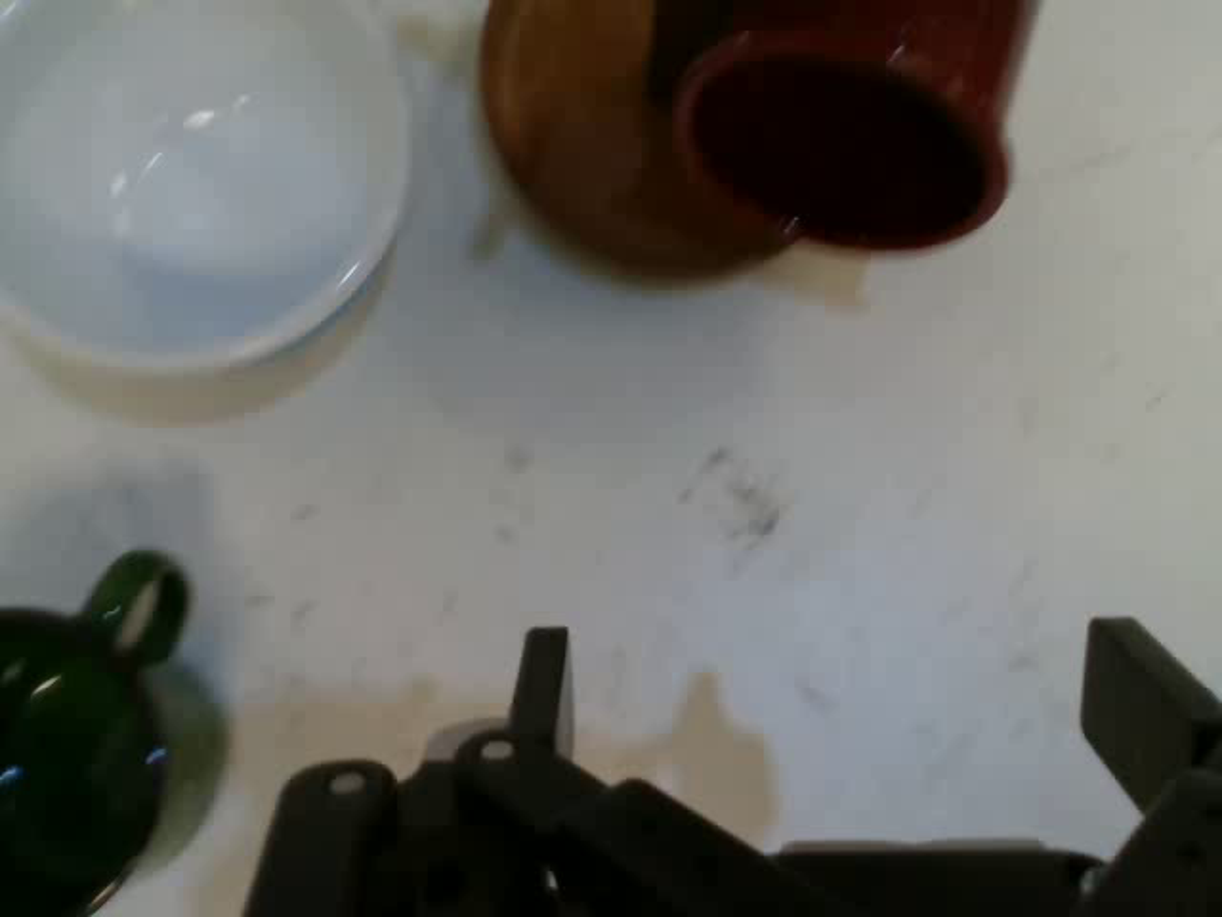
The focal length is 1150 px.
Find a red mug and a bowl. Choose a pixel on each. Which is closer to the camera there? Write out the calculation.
Red mug: at (842, 123), depth ≈ 36.4 cm
Bowl: at (205, 153), depth ≈ 41.7 cm
Compare the depths: 36.4 < 41.7
Closer to the camera: red mug
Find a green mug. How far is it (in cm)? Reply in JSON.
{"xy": [83, 736], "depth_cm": 38.5}
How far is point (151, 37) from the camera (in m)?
0.409
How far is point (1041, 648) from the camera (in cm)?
39.8
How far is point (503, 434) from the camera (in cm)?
41.0
